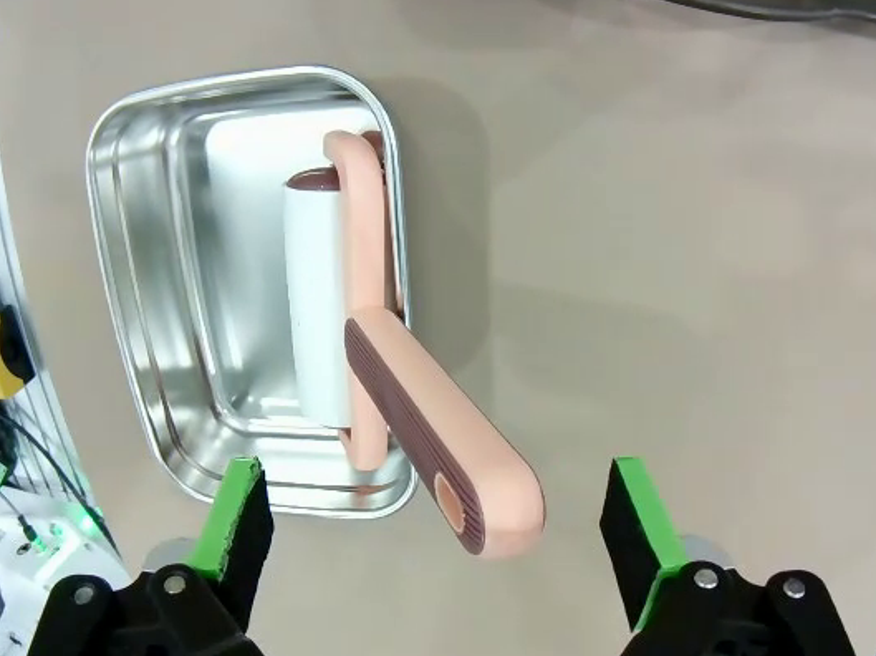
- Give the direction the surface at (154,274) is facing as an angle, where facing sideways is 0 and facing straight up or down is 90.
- About 5 degrees
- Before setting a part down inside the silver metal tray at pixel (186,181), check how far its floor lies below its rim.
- About 2 inches
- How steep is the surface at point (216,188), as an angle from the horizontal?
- About 2 degrees
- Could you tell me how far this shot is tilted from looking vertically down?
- About 24 degrees
